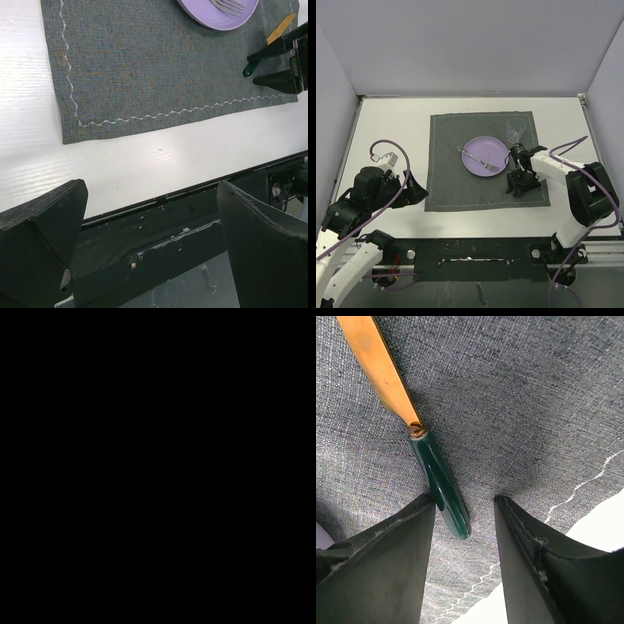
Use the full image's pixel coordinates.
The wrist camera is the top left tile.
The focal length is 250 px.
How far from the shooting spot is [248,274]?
0.308ft

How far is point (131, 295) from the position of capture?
0.373 m

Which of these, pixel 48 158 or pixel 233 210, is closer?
pixel 233 210

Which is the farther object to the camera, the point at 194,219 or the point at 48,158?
the point at 194,219

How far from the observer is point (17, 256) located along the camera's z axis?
0.259 ft

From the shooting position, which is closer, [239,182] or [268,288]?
[268,288]

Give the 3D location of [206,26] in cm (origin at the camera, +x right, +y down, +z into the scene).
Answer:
(7.7, -18.7, 36.7)

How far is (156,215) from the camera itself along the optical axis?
0.382 m

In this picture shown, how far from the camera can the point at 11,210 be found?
95mm

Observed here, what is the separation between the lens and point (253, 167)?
49.1cm

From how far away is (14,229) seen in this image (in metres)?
0.077

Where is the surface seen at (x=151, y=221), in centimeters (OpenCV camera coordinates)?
(-0.4, 10.1, 37.8)

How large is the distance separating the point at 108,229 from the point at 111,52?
0.231 metres

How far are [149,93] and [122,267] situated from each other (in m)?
0.252

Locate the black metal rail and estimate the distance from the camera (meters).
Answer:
[162,224], 0.389 meters

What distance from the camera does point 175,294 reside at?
0.419m

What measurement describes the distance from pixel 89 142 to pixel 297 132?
0.472 meters

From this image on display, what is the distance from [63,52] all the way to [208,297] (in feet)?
1.548
